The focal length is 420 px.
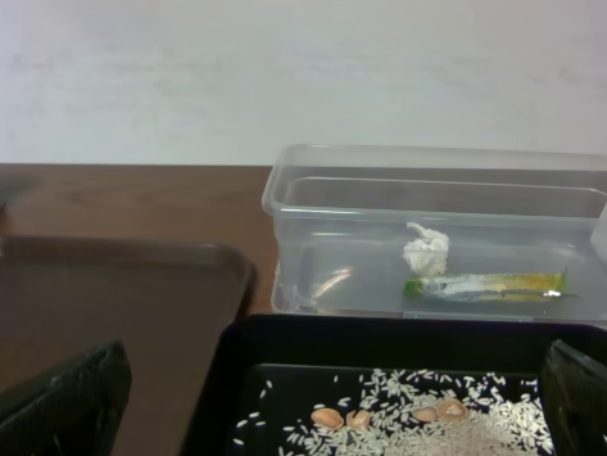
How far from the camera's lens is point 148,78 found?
567 millimetres

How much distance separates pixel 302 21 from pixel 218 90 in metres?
0.143

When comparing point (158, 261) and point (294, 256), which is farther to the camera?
point (158, 261)

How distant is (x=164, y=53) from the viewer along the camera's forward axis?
0.548 metres

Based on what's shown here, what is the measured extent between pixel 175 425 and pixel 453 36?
51.6cm

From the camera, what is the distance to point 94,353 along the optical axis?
9.0 cm

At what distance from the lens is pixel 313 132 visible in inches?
23.19

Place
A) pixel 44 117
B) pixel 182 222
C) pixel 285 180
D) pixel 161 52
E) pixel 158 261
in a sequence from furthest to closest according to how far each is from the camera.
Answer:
pixel 44 117 > pixel 161 52 > pixel 182 222 > pixel 158 261 > pixel 285 180

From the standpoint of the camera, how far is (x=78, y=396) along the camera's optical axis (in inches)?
3.18

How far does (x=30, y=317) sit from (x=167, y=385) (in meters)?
0.150

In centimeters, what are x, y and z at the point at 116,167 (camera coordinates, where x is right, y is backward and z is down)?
(-27.2, -62.2, -8.8)

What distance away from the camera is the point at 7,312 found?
0.361 meters

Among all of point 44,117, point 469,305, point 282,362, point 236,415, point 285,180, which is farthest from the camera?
point 44,117

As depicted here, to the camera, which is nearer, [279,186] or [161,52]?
[279,186]

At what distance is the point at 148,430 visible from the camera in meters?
0.264

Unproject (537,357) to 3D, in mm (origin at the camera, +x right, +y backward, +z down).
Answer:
(164, -281, 91)

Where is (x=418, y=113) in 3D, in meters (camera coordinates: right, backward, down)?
(0.160, -0.564, -0.157)

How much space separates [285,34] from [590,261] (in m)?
0.428

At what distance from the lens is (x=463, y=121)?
1.852 feet

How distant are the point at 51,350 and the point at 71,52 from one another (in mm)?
412

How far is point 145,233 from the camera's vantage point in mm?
466

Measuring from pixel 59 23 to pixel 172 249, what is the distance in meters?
0.353

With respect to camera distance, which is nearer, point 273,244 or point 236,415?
point 236,415
